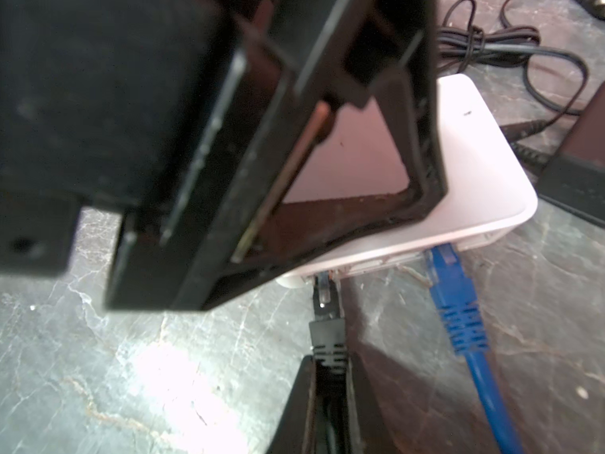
The z-distance from the camera to the blue plug located at (455, 308) is 9 centimeters.
From the viewpoint of this photo, the black plug located at (328, 340) is 9 centimeters away.
The estimated distance from the black plug located at (328, 340) to the surface at (473, 231) is 6 centimeters.
Of the surface at (432, 339) and the surface at (567, 84), the camera is farther from the surface at (567, 84).
The distance between the lens and the surface at (270, 370) is 10 centimeters.
The camera sees the surface at (473, 231) at a depth of 9 centimeters.
Seen from the camera, the surface at (216, 431) lies at a depth of 10 centimeters.
The straight-line distance between the blue plug located at (455, 308) and the surface at (432, 339) is 2 centimeters.
